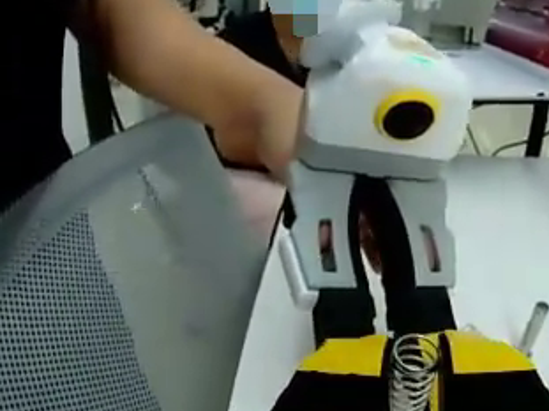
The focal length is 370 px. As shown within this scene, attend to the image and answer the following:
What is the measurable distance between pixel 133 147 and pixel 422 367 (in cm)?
26.5

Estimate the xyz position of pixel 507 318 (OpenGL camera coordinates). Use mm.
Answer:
(197, -107, -274)

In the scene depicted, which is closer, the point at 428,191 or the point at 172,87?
the point at 428,191

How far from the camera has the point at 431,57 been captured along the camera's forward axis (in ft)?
0.453

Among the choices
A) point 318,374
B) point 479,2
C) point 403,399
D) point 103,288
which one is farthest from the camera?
point 479,2

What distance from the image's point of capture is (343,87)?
0.146 meters

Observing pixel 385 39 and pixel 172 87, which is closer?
pixel 385 39

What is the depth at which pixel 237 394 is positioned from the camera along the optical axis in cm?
25.5

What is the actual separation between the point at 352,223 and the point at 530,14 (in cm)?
60.7

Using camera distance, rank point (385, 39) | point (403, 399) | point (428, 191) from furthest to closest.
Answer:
point (428, 191) → point (385, 39) → point (403, 399)

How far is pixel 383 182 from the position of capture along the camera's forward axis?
182 millimetres

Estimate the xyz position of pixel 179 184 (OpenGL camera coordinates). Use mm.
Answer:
(-86, 17, -327)

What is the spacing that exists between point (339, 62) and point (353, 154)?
4.2cm

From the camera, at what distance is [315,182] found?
0.177 m

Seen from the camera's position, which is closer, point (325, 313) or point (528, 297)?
point (325, 313)

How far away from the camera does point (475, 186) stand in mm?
490

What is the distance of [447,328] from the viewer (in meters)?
0.145

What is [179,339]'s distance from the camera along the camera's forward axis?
0.269 meters

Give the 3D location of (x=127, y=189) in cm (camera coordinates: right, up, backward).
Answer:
(-11.7, 1.0, -28.0)

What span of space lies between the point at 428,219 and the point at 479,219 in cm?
30.2

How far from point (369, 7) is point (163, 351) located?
0.254 meters

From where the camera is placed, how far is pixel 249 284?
362 mm

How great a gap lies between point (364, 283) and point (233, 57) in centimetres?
20.6
